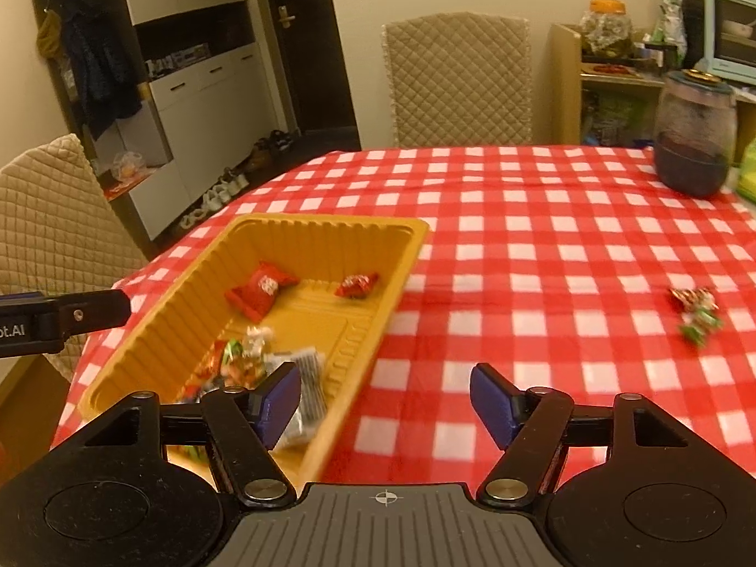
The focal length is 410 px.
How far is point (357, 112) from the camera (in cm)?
146.9
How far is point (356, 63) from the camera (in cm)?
134.8
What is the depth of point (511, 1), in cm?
107.9
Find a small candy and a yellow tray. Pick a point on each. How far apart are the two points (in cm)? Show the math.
Small candy: at (357, 285), depth ≈ 37.7 cm
Yellow tray: at (320, 247), depth ≈ 40.1 cm
Difference in the image plane ≈ 5.2 cm
Depth difference = 40.1 − 37.7 = 2.4 cm
Distance = √(difference in the image plane² + depth difference²) = √(5.2² + 2.4²) = 5.7 cm
